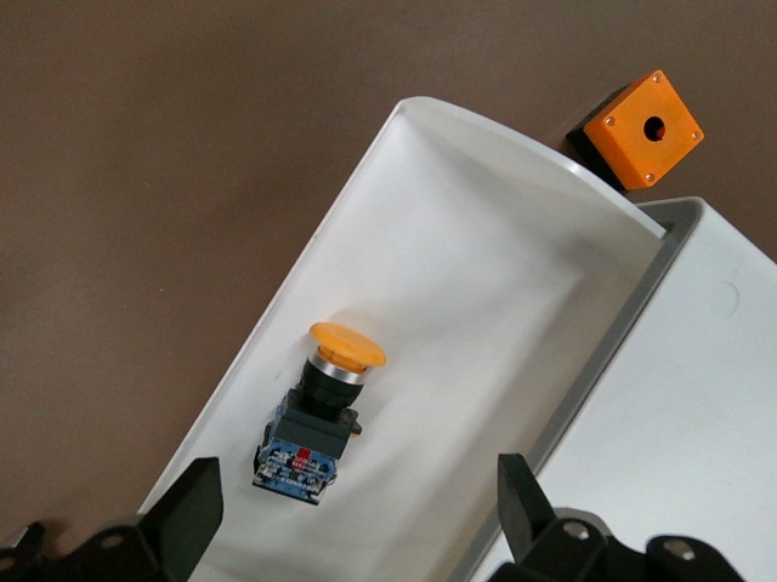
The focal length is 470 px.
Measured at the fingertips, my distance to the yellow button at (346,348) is 5.9 cm.
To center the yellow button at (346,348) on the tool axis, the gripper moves 0.9 cm left and 2.9 cm up.
